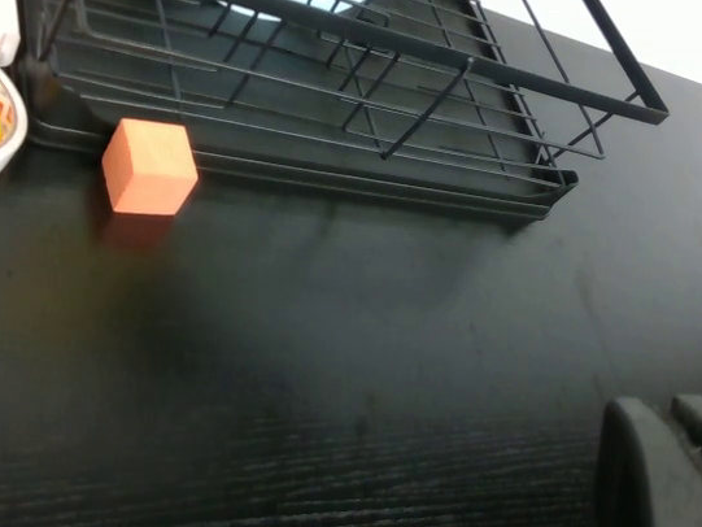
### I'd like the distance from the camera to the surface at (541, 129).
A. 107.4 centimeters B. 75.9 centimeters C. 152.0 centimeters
B

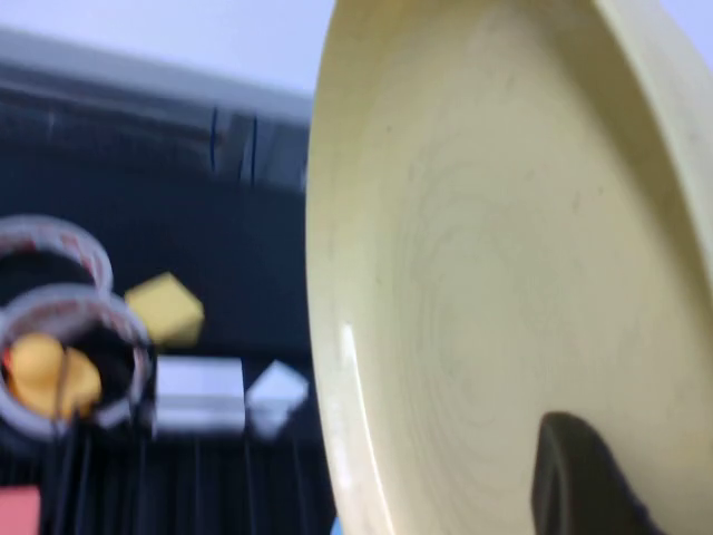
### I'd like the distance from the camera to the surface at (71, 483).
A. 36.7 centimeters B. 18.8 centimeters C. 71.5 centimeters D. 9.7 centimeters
A

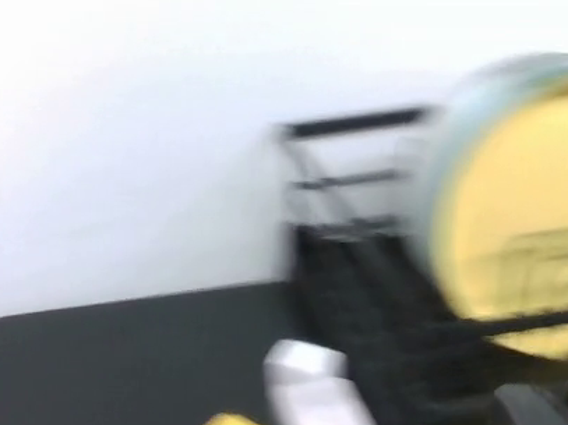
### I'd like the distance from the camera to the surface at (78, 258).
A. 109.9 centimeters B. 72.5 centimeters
B

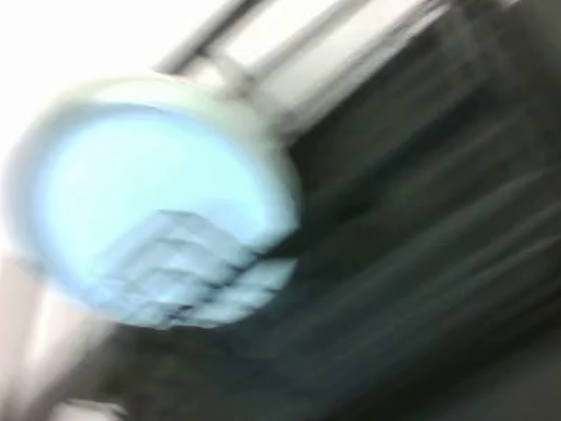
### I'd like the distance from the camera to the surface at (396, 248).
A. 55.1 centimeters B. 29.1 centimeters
A

